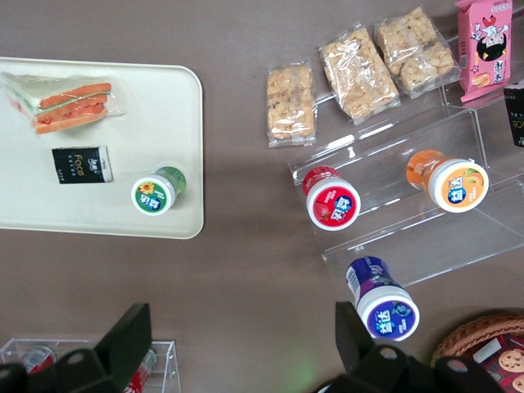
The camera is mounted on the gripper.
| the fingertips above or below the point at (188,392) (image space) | above |
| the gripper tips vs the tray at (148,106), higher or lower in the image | lower |
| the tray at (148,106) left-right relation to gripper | left |
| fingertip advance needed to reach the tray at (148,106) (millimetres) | 330 |
